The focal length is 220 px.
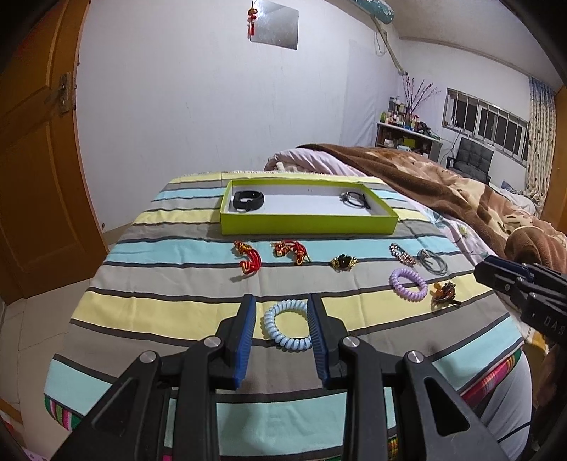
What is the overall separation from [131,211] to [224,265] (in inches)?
48.34

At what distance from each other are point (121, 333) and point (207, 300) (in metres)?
0.099

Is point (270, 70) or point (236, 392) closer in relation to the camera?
point (236, 392)

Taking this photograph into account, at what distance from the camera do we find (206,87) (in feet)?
3.252

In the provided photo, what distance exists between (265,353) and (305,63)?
1808mm

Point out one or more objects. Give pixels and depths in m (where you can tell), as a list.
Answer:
- green tray [308,225]: 0.305 m
- pale blue coil hair tie [289,325]
- purple coil hair tie [408,284]
- black-and-gold brooch [343,262]: 0.257 m
- black band [248,201]
- dark cord bracelet [354,199]

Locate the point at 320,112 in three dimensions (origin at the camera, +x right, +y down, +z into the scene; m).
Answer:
(0.349, -1.098, 1.568)

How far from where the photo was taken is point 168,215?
342mm

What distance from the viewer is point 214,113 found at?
1120mm

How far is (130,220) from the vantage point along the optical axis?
3.717 ft

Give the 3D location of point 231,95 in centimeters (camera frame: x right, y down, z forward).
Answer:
(-29.8, -92.2, 111.1)

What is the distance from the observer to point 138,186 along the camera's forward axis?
1073mm

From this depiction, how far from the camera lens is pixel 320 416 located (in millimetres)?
118

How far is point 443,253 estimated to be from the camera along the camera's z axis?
0.291m

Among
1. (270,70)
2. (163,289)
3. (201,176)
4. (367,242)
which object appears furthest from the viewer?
(270,70)

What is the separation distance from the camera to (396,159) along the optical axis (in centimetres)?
94.8

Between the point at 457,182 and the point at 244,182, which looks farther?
the point at 457,182

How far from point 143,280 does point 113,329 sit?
2.88 inches
